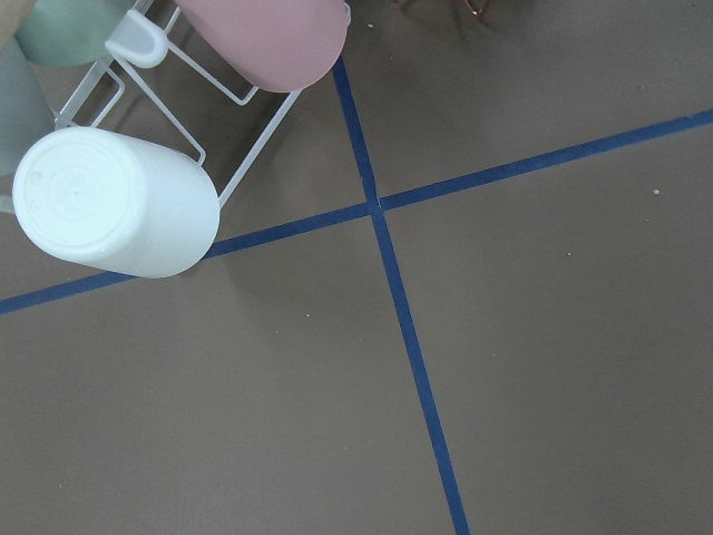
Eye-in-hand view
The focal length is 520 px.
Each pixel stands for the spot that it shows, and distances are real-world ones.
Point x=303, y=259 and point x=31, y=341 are 213 mm apart.
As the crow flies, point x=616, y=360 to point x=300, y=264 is 239 mm.
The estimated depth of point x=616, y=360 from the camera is 373 mm.
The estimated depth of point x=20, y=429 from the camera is 386 mm.
